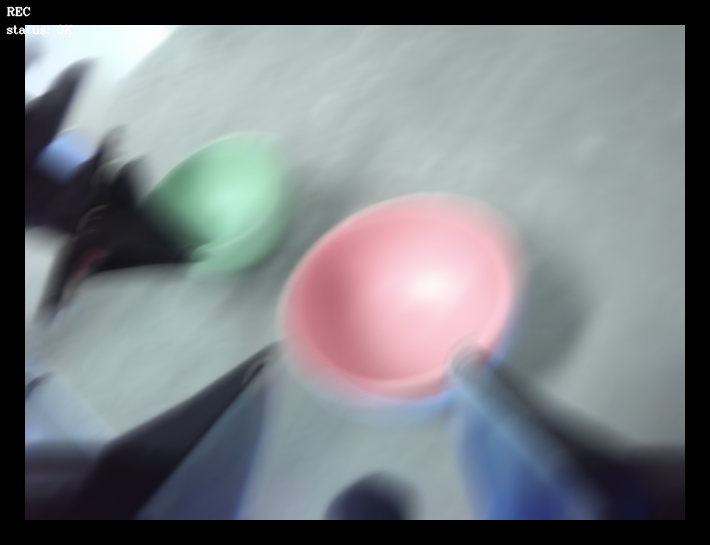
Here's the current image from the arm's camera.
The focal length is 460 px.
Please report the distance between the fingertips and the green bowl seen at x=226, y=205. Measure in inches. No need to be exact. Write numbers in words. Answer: Sixteen inches
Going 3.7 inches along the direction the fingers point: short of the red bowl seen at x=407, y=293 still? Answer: Yes
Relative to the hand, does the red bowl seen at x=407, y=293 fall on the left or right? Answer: Right
